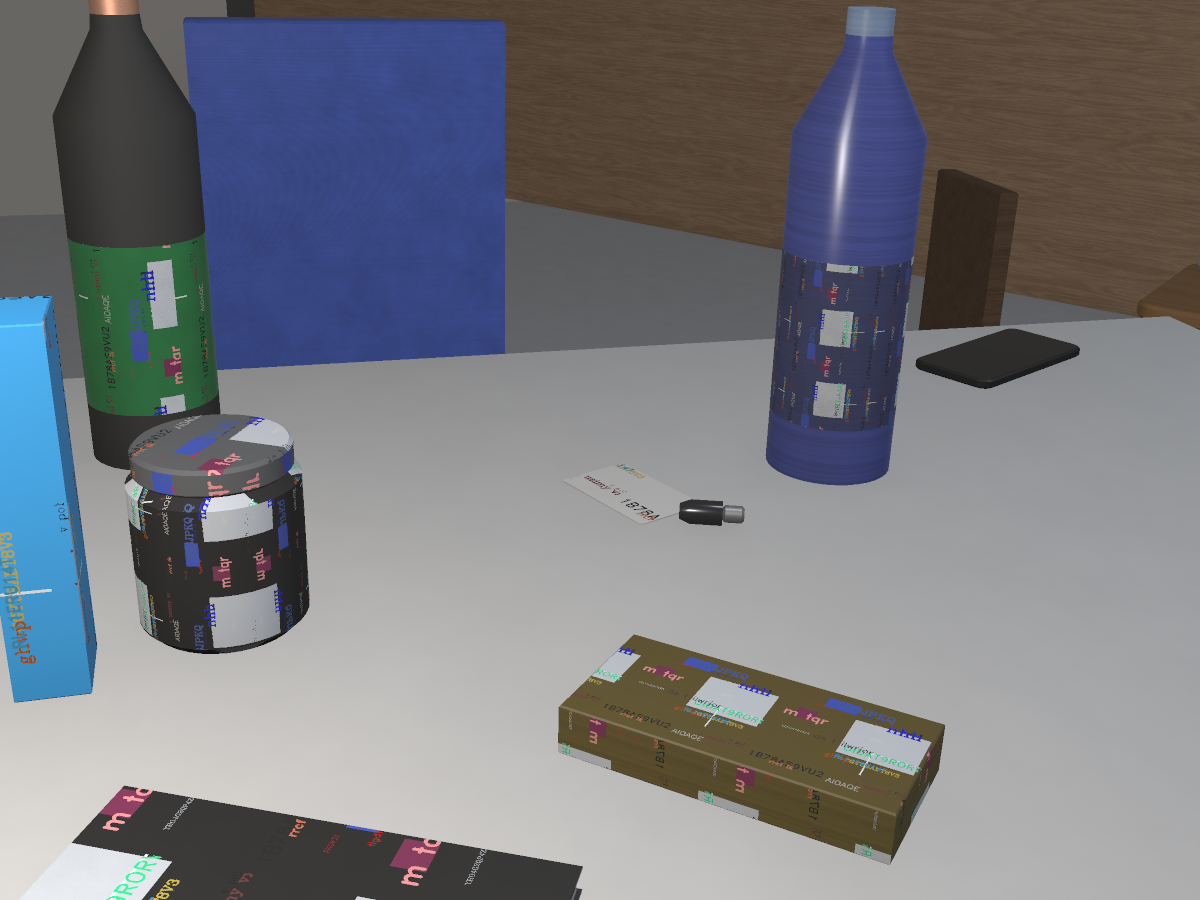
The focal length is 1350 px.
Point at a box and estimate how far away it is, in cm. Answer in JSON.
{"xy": [40, 515], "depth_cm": 62.8}
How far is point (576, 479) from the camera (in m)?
0.93
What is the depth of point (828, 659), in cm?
72.0
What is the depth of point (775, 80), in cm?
455.6
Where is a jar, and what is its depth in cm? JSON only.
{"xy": [217, 532], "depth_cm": 67.5}
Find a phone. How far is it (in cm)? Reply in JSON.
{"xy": [997, 358], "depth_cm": 118.2}
